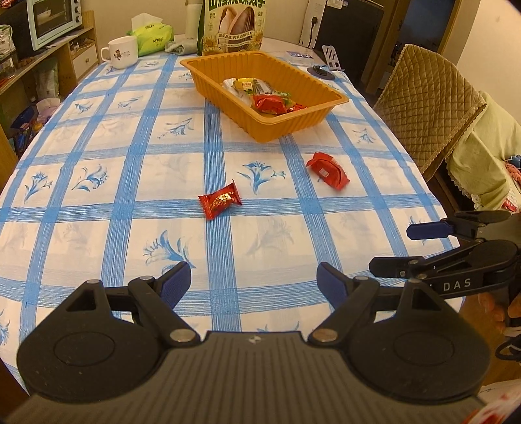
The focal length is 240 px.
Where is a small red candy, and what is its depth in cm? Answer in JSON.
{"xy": [220, 203], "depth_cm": 27.8}
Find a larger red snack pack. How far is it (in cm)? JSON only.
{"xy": [327, 170], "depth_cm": 33.3}
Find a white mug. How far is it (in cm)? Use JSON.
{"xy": [121, 52], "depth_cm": 48.4}
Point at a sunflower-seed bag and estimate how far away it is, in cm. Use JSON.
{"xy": [233, 25], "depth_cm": 53.5}
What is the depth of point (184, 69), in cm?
53.2
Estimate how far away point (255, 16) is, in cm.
53.5
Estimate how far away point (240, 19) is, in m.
0.525
